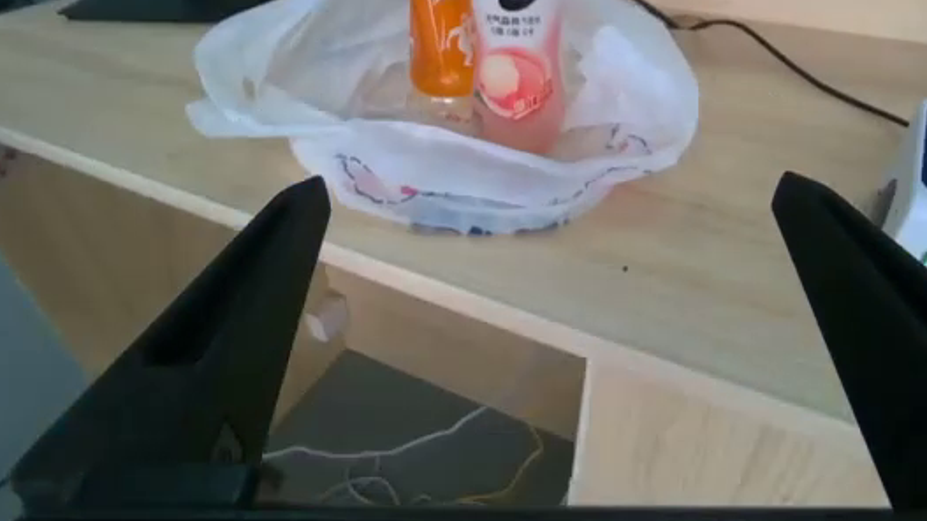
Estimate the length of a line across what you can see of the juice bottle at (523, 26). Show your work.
Physical span ≈ 5.3 cm
Opposite edges: (475, 26), (560, 26)
Span in the image = 560 − 475 = 85 px
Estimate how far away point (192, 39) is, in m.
0.638
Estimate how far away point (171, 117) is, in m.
0.505
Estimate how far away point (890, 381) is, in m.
0.086
